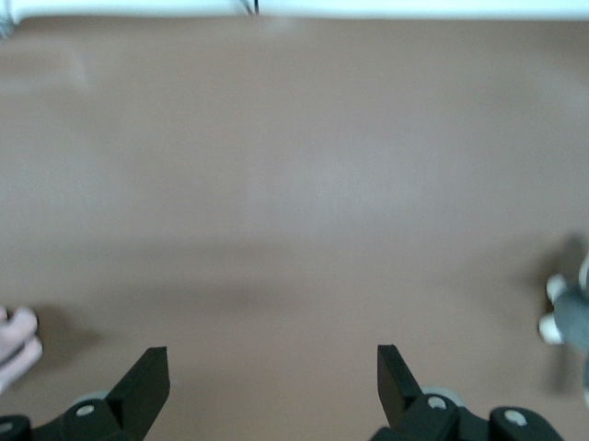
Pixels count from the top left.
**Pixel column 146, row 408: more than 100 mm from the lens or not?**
Yep.

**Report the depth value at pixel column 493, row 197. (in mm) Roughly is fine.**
About 622 mm.

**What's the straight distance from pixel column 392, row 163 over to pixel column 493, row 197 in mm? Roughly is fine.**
About 189 mm.

